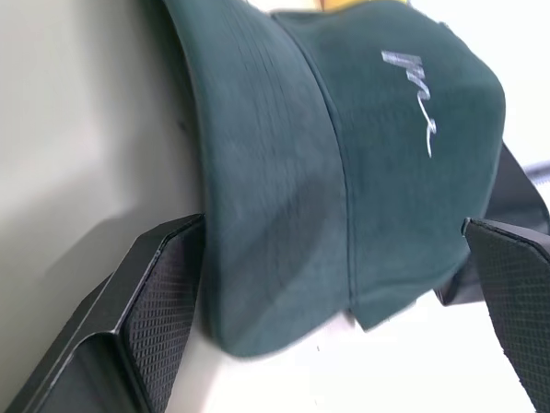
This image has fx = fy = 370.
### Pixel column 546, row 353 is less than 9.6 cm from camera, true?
yes

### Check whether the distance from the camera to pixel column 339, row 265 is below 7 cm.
no

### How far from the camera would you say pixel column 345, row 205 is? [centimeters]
The distance from the camera to pixel column 345, row 205 is 14.2 cm.

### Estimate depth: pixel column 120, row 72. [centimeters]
Relative to the camera, pixel column 120, row 72 sits at a depth of 10.2 cm.

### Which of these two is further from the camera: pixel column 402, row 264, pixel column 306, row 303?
Comparing pixel column 402, row 264 with pixel column 306, row 303, the object at greater depth is pixel column 402, row 264.

